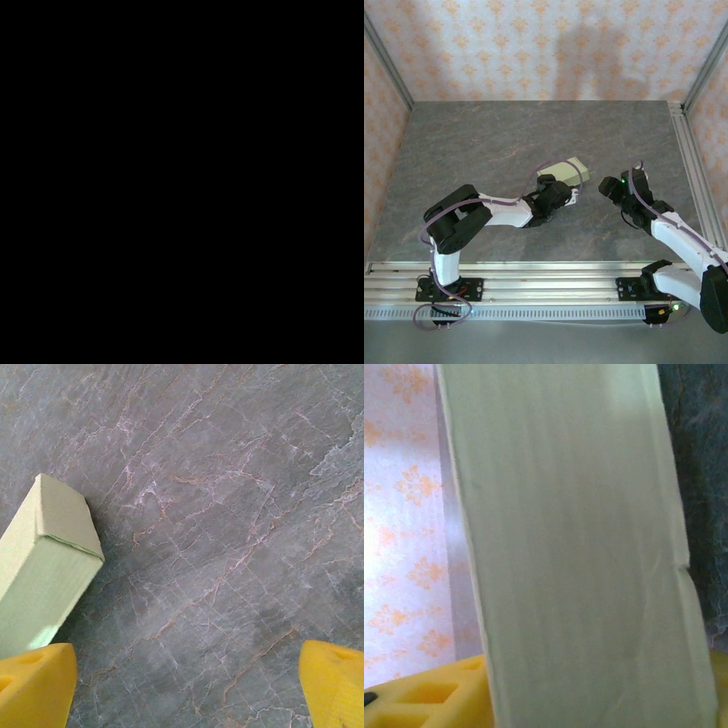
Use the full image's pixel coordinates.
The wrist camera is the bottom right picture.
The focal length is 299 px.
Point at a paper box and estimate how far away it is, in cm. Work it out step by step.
Location: (572, 554)
Edges: (471, 563), (684, 527)
Span in the image = √((684 - 471)² + (563 - 527)²) = 216 px
Actual span ≈ 4.4 cm
Depth = focal length · actual span / span in the image = 299 · 4.4 / 216 = 6.1 cm
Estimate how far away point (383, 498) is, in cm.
42.3
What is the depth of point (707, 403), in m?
0.093
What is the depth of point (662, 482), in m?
0.062
